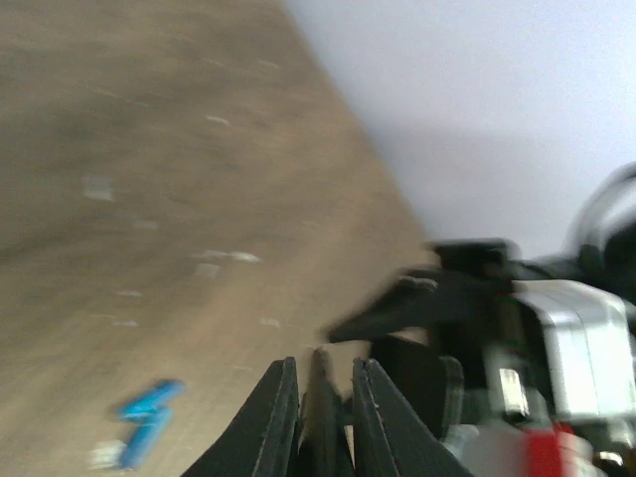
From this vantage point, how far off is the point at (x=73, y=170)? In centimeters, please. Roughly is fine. 30 centimeters
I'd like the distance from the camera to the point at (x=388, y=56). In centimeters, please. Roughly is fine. 69 centimeters
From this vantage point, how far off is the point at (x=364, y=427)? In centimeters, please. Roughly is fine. 6 centimeters
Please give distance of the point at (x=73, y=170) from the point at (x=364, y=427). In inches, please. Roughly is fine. 13 inches
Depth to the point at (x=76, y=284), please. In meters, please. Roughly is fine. 0.27 meters
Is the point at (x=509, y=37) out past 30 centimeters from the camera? yes
